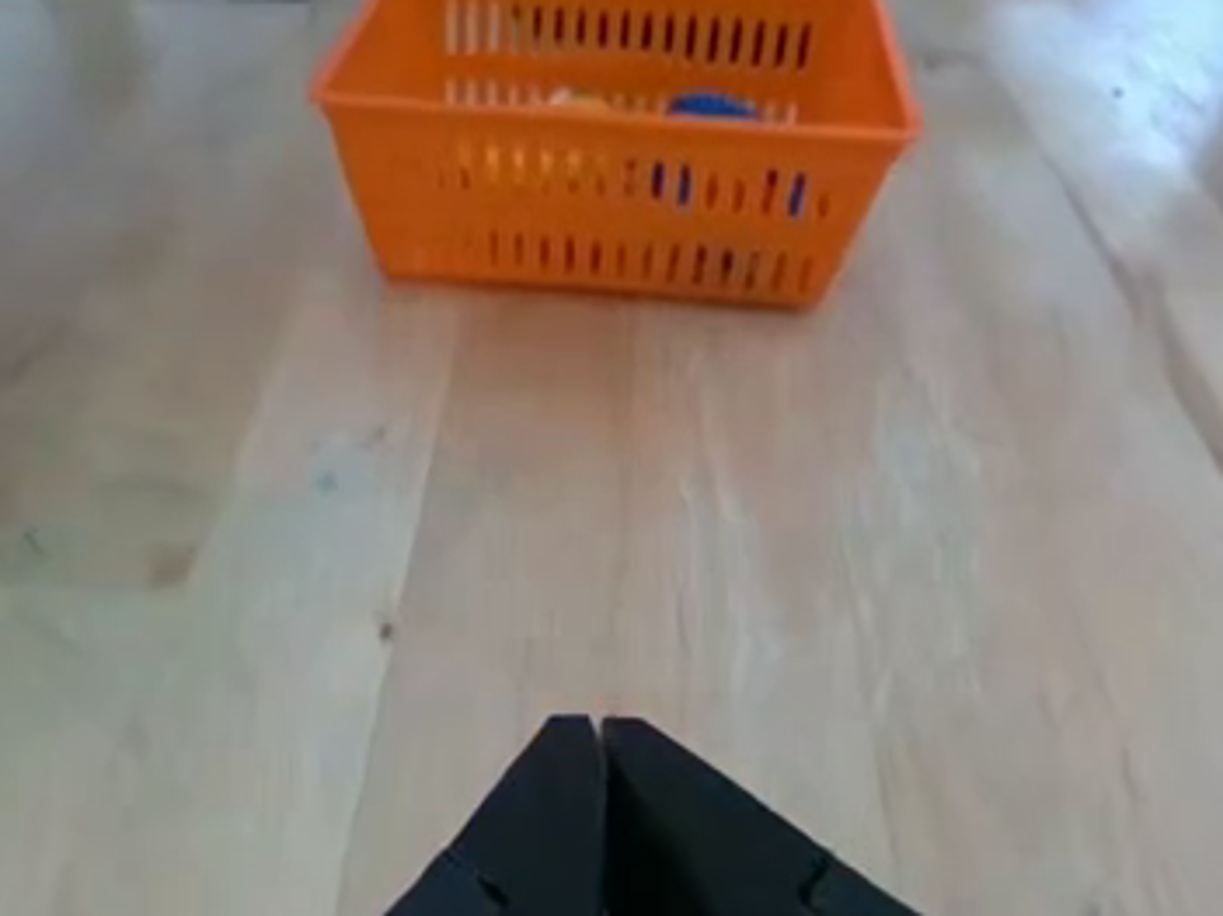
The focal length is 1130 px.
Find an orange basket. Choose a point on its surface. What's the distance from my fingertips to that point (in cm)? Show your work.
Where the fingertips would meet: pixel (591, 755), depth ≈ 11.0 cm
Orange basket: pixel (597, 193), depth ≈ 29.8 cm
Forward = object depth − fingertip depth = 29.8 − 11.0 = 18.8 cm
Right of the fingertips ≈ 1.9 cm
Down from the fingertips ≈ -11.6 cm
Distance = √(forward² + right² + down²) = √(18.8² + 1.9² + (-11.6)²) = 22.2 cm
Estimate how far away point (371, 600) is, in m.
0.246
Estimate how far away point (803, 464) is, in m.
0.278
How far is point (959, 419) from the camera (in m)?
0.291
